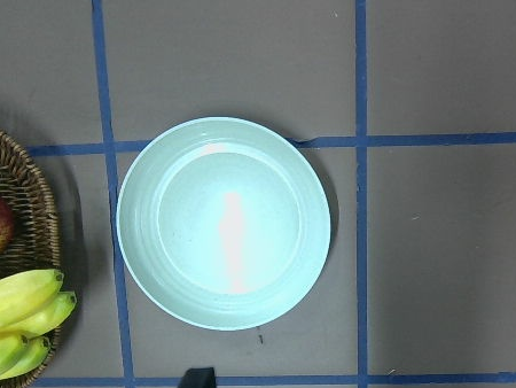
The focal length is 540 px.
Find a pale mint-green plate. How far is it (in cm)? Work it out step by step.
Location: (223, 218)
Endpoints: (116, 223), (329, 223)
Apparent size = 329 - 116 = 213 px
True size ~ 19.7 cm
Depth = focal length * true size / apparent size = 540 * 19.7 / 213 = 49.9 cm
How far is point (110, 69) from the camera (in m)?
0.493
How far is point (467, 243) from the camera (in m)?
0.514
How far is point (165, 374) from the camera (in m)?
0.544
